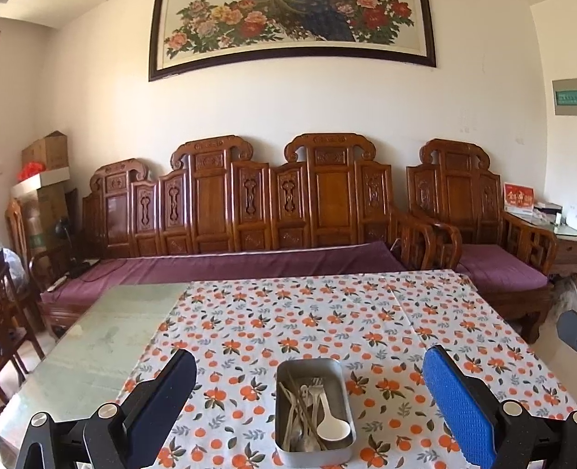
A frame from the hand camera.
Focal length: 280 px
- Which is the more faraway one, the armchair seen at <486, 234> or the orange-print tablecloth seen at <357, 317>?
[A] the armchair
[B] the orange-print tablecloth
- A
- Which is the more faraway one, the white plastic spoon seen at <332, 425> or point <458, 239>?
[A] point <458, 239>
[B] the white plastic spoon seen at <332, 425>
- A
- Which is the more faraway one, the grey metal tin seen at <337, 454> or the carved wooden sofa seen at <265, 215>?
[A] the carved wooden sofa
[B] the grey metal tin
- A
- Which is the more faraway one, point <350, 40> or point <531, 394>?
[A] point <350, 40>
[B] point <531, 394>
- A
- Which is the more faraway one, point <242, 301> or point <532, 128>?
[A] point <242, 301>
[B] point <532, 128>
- B
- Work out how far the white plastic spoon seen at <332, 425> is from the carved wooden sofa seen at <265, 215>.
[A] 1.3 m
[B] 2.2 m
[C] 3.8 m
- A
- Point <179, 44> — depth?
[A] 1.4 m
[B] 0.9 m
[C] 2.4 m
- A
